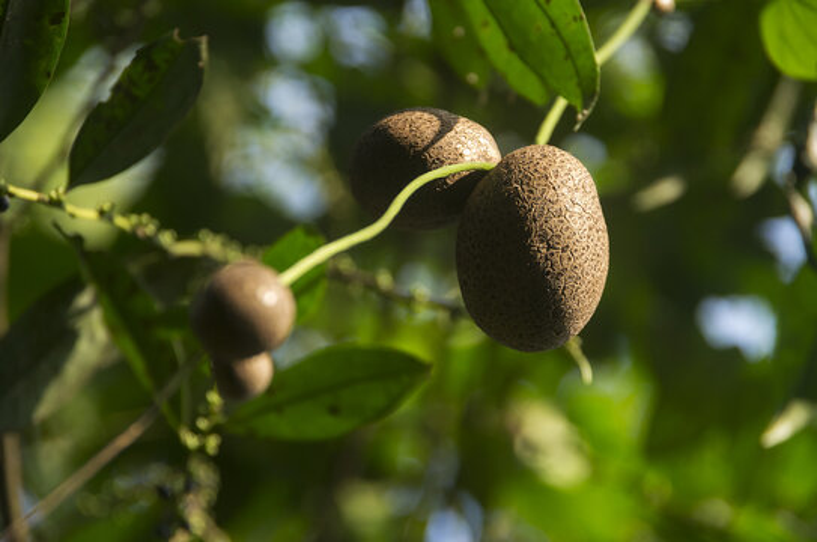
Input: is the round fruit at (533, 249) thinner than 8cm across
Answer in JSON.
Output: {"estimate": true}
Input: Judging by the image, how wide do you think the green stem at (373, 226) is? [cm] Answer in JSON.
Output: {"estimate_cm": 0.3}
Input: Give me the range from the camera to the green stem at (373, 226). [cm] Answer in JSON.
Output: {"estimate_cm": 34.8}
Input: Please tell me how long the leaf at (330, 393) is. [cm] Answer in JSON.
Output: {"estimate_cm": 7.3}
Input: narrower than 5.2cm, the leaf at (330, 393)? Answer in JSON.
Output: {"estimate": true}
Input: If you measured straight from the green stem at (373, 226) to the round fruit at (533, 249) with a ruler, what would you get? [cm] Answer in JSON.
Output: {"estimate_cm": 4.8}
